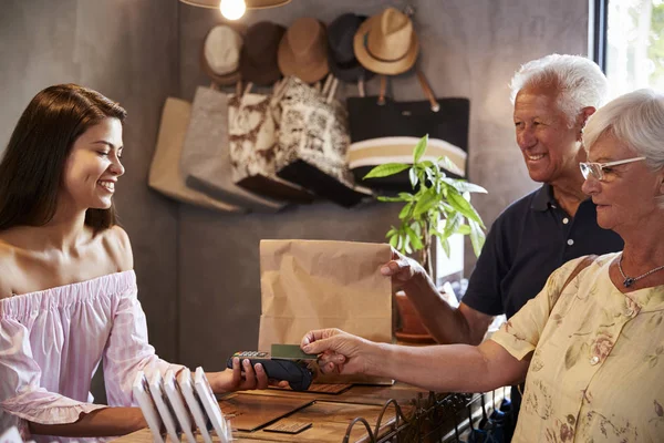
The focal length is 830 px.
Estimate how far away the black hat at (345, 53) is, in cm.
382.8
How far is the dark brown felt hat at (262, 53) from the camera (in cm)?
400.4
